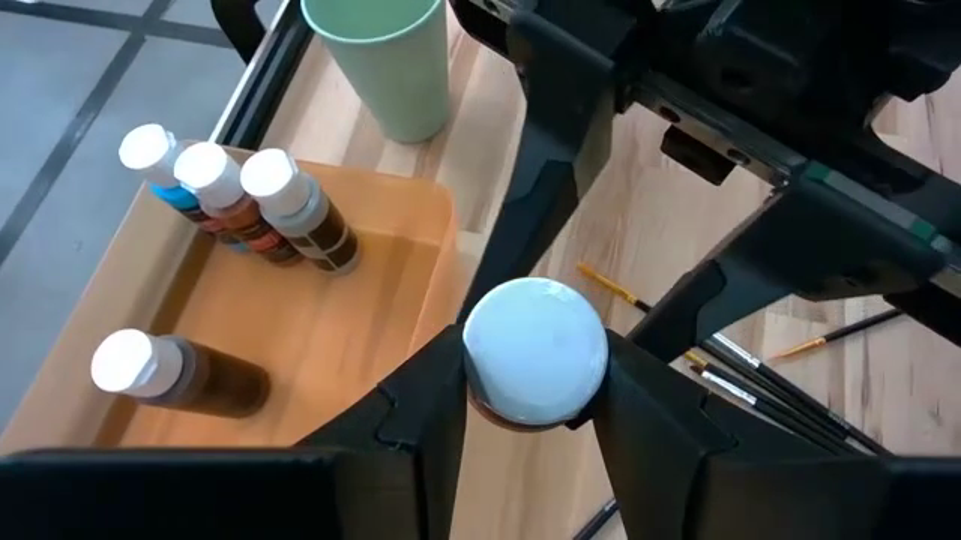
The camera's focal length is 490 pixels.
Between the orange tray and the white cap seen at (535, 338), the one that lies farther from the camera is the orange tray.
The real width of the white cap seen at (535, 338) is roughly 2.6 centimetres.
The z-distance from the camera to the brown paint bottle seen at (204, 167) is 23.7 centimetres.
